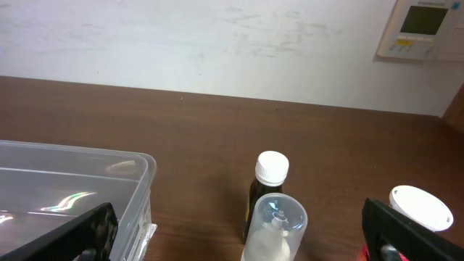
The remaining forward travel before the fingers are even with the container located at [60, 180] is 13.1 centimeters.
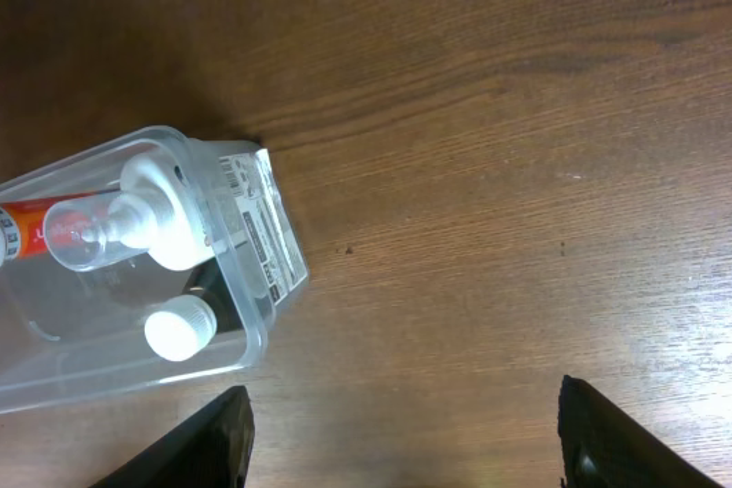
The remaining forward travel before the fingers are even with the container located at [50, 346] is 26.1 centimeters.
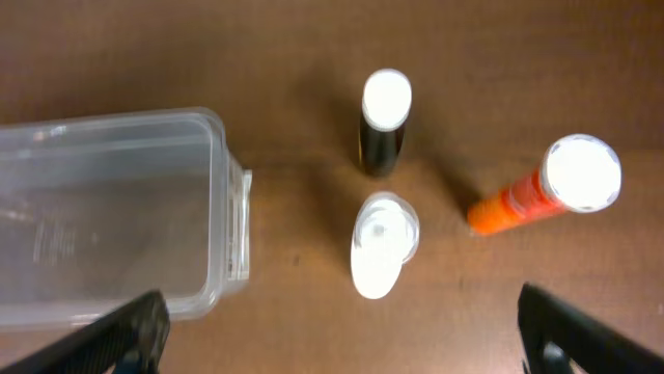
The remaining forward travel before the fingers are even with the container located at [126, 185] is 22.2 centimeters.
